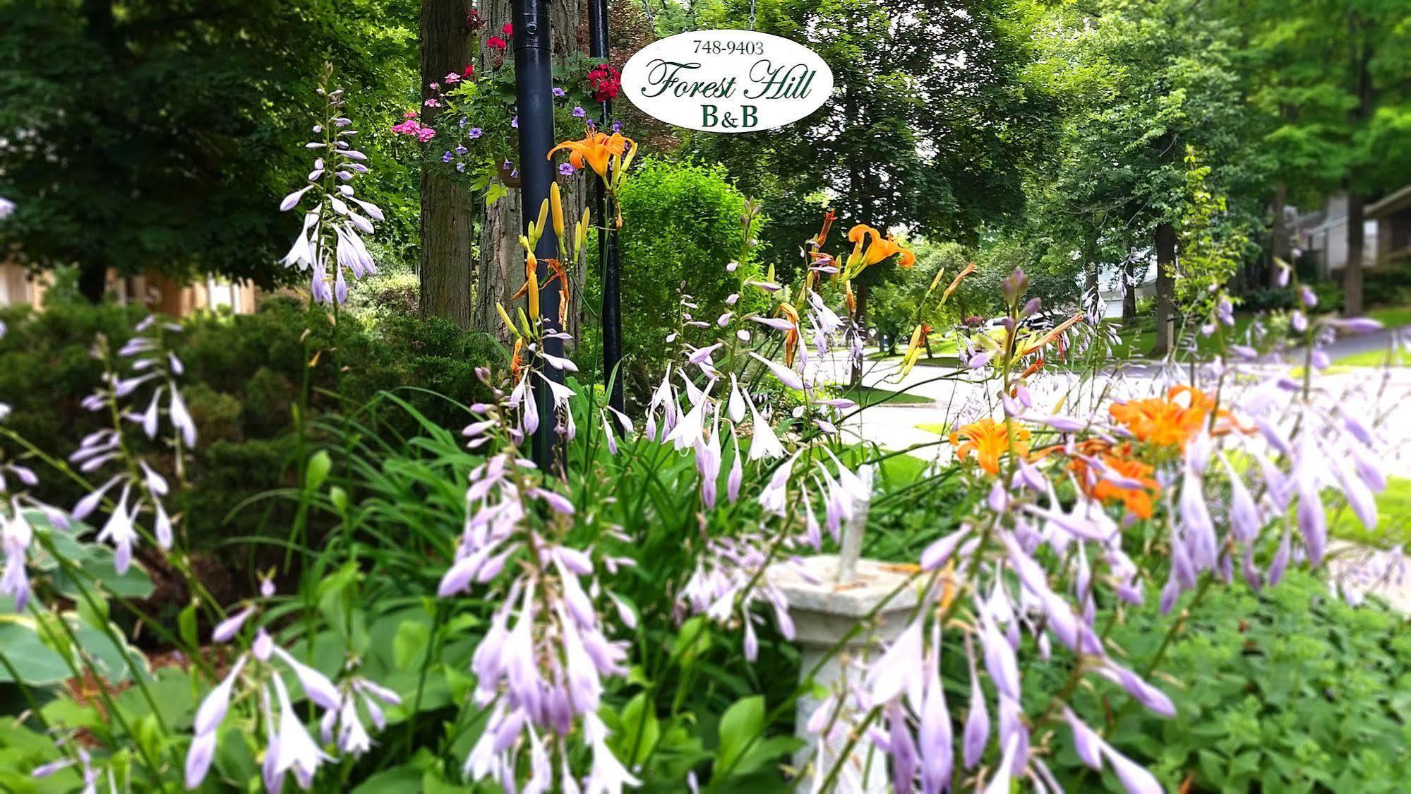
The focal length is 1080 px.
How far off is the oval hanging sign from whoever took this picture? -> 4.30 m.
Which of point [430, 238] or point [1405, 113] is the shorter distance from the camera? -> Point [1405, 113].
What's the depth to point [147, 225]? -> 2.49 m.
